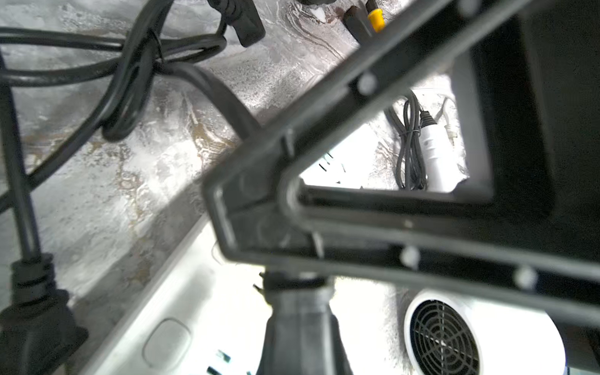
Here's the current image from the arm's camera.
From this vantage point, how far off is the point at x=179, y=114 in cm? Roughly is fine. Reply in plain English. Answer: The point at x=179, y=114 has a depth from the camera of 16cm.
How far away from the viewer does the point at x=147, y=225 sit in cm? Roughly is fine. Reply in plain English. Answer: In camera coordinates, the point at x=147, y=225 has a depth of 14cm.
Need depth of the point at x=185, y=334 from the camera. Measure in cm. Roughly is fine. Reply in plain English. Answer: Relative to the camera, the point at x=185, y=334 sits at a depth of 12cm.
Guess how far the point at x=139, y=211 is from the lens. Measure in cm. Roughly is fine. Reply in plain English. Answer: Seen from the camera, the point at x=139, y=211 lies at a depth of 14cm.
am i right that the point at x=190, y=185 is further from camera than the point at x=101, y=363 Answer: Yep
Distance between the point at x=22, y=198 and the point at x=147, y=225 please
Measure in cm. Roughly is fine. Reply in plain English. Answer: As the crow flies, the point at x=22, y=198 to the point at x=147, y=225 is 5cm.
